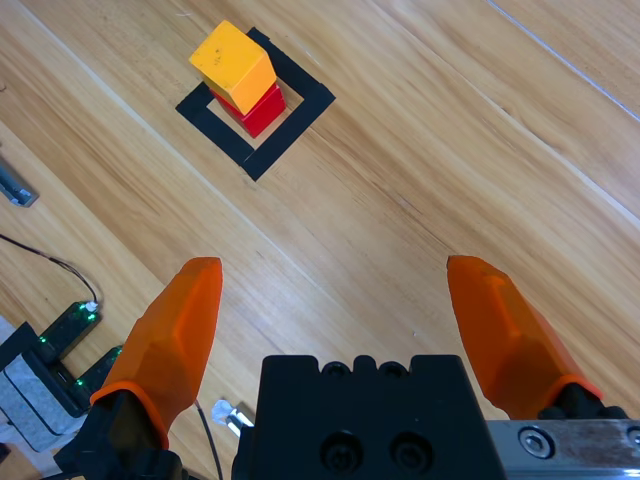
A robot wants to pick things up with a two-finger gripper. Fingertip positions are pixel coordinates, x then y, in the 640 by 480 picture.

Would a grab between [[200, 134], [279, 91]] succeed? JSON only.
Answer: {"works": false, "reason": "slips"}

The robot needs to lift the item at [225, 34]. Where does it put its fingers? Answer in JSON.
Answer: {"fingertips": [[204, 105], [278, 56]]}

